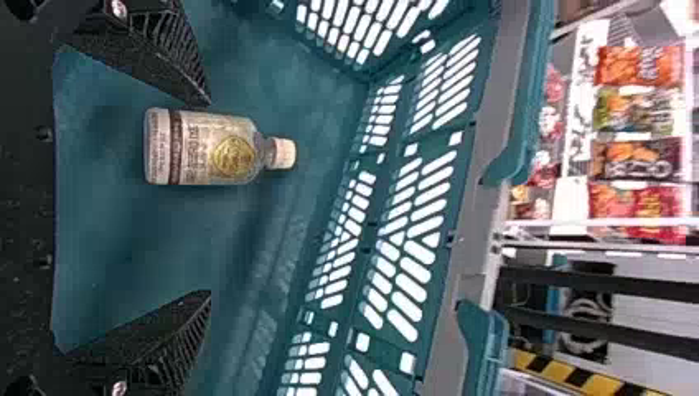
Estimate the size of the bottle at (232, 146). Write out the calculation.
Physical span ≈ 13.2 cm
Opposite edges: (145, 146), (294, 146)
Apparent span = 294 - 145 = 149 px
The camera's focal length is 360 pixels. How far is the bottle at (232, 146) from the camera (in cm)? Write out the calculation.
Distance = focal length × physical span / apparent span = 360 × 13.2 / 149 = 31.9 cm
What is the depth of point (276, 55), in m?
0.41
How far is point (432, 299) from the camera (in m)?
0.24
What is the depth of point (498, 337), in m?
0.20
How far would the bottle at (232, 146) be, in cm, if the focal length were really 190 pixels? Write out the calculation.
Distance = focal length × physical span / apparent span = 190 × 13.2 / 149 = 16.8 cm
